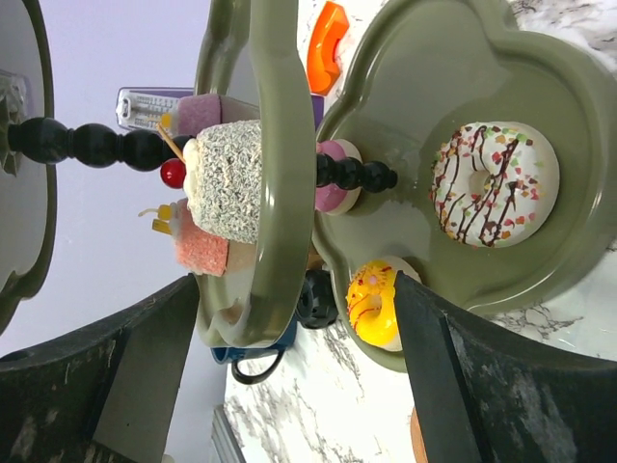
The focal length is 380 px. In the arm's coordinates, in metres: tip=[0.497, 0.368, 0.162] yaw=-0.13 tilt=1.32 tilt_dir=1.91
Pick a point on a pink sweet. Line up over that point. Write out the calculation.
Pink sweet: at (201, 253)
Spot straight below the gripper: (500, 285)
Error right in the picture ~ -0.103 m
Error up in the picture ~ 0.024 m
Picture right, in the arm's axes = (cos(yaw), sin(yaw)) = (cos(-0.13), sin(-0.13)) = (0.992, -0.130)
Picture up, in the arm's axes = (-sin(yaw), cos(yaw)) = (0.130, 0.992)
Move = error right * picture right + error up * picture up = -0.103 * (0.992, -0.130) + 0.024 * (0.130, 0.992) = (-0.099, 0.037) m
New position = tip + move = (0.497, 0.368) + (-0.099, 0.037) = (0.398, 0.405) m
Length of the move = sqrt((-0.099)**2 + 0.037**2) = 0.106 m
Lined up already (within 0.02 m)? 0.106 >= 0.02, so no
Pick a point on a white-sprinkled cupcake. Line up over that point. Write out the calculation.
White-sprinkled cupcake: at (227, 183)
Spot straight below the gripper: (500, 285)
Error right in the picture ~ -0.007 m
Error up in the picture ~ 0.039 m
Picture right, in the arm's axes = (cos(yaw), sin(yaw)) = (cos(-0.13), sin(-0.13)) = (0.992, -0.130)
Picture up, in the arm's axes = (-sin(yaw), cos(yaw)) = (0.130, 0.992)
Move = error right * picture right + error up * picture up = -0.007 * (0.992, -0.130) + 0.039 * (0.130, 0.992) = (-0.002, 0.040) m
New position = tip + move = (0.497, 0.368) + (-0.002, 0.040) = (0.495, 0.408) m
Length of the move = sqrt((-0.002)**2 + 0.040**2) = 0.040 m
Lined up already (within 0.02 m)? 0.040 >= 0.02, so no
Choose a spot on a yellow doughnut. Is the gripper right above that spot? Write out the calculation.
Yellow doughnut: at (374, 304)
Spot straight below the gripper: (500, 285)
Error right in the picture ~ -0.089 m
Error up in the picture ~ -0.010 m
Picture right, in the arm's axes = (cos(yaw), sin(yaw)) = (cos(-0.13), sin(-0.13)) = (0.992, -0.130)
Picture up, in the arm's axes = (-sin(yaw), cos(yaw)) = (0.130, 0.992)
Move = error right * picture right + error up * picture up = -0.089 * (0.992, -0.130) + (-0.010) * (0.130, 0.992) = (-0.090, 0.002) m
New position = tip + move = (0.497, 0.368) + (-0.090, 0.002) = (0.407, 0.370) m
Length of the move = sqrt((-0.090)**2 + 0.002**2) = 0.090 m
Lined up (within 0.02 m)? 0.090 >= 0.02, so no
